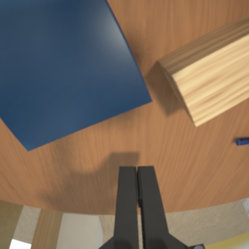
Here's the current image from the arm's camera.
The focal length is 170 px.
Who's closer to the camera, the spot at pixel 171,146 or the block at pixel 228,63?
the block at pixel 228,63
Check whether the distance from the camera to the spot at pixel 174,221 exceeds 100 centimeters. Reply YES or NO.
YES
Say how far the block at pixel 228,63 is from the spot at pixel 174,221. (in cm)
approx. 242.1 centimeters
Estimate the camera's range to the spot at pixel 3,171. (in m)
approx. 0.129 meters
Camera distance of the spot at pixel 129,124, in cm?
approx. 10.1 centimeters
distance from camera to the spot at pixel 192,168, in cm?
approx. 12.7 centimeters
